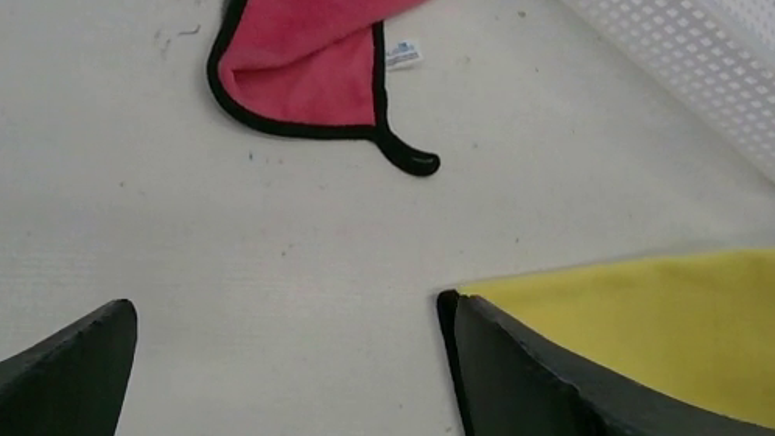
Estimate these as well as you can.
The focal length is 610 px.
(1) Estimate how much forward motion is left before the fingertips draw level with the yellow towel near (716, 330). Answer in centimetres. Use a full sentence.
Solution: The gripper's remaining advance to be level with the yellow towel is 13.6 cm.
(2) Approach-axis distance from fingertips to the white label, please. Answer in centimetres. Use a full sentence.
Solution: Depth-wise, along the approach, the white label lies in front of the fingers by 27.8 cm.
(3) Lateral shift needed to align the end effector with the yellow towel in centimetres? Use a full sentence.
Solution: Taken left-right from the claw, the yellow towel is located 28.5 cm to the right.
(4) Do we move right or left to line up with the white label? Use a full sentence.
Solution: The lateral correction needed for the white label is to the right.
